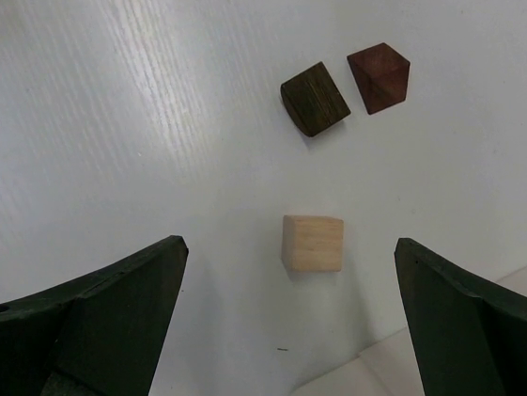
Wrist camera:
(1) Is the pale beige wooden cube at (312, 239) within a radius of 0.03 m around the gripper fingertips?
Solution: Nope
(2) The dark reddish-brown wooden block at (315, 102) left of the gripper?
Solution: Nope
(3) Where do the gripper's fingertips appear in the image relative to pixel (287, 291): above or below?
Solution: In the image, the gripper's fingertips are above pixel (287, 291).
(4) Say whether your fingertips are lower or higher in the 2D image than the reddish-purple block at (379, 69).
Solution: The fingertips are lower in the 2D image.
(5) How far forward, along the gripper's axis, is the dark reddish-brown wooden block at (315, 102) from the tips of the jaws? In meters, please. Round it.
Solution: Approximately 0.10 m.
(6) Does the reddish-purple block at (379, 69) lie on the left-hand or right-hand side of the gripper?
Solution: Right, as far as I can tell.
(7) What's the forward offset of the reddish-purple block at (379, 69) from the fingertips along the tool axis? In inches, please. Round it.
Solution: 5 in.
